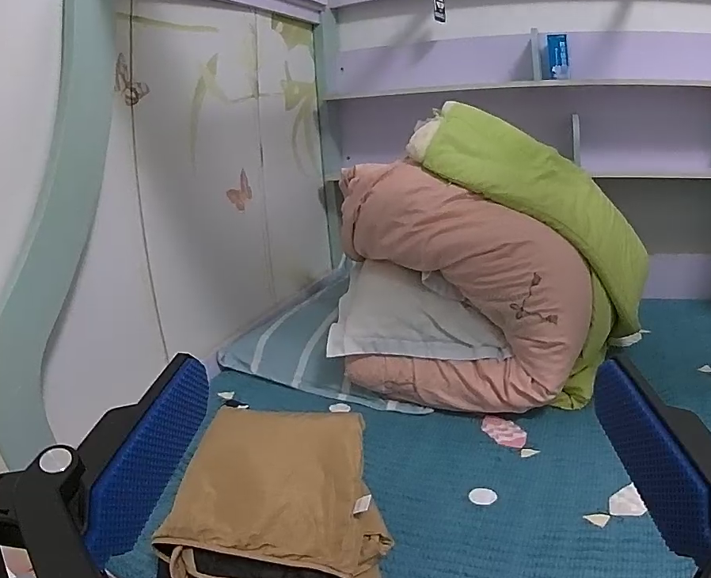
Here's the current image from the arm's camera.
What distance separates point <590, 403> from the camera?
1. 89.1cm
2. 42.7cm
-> 1.
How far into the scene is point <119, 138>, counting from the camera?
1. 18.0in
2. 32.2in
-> 2.
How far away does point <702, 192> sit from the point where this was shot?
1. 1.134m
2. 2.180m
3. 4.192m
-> 1.
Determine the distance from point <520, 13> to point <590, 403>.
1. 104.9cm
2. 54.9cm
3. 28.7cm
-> 1.
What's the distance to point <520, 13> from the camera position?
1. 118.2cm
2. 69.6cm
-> 1.
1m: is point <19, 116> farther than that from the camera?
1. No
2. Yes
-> 1.
